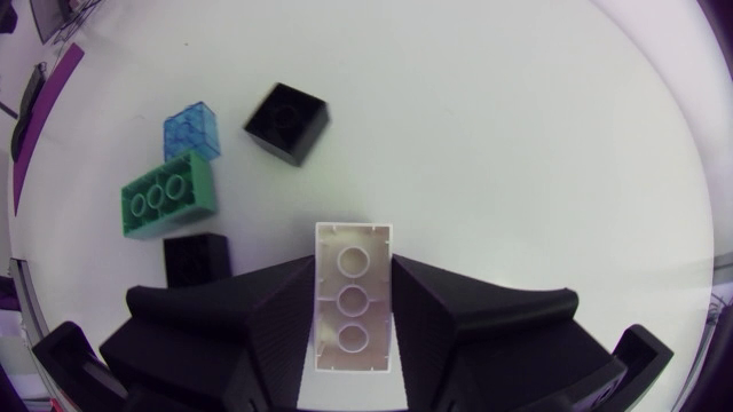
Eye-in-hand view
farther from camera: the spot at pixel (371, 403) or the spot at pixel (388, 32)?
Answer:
the spot at pixel (388, 32)
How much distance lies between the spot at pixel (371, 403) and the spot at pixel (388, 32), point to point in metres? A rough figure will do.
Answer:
0.23 metres
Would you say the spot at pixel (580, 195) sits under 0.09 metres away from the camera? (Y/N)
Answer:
N
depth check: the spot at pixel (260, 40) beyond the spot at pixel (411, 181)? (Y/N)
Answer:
Y
